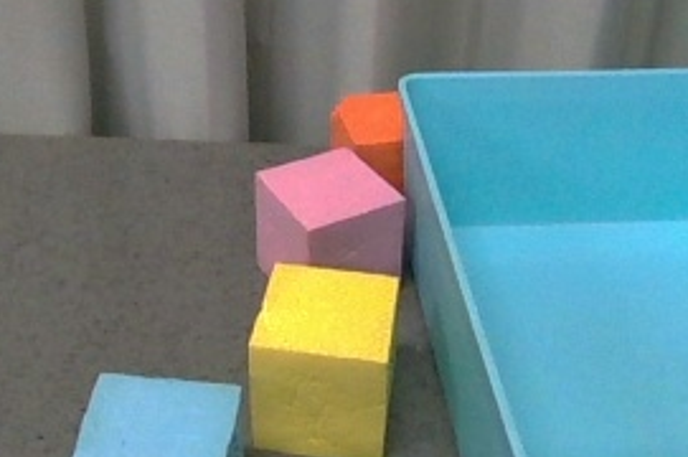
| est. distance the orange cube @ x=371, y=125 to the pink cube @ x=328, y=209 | 98 mm |
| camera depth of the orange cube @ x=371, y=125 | 599 mm |
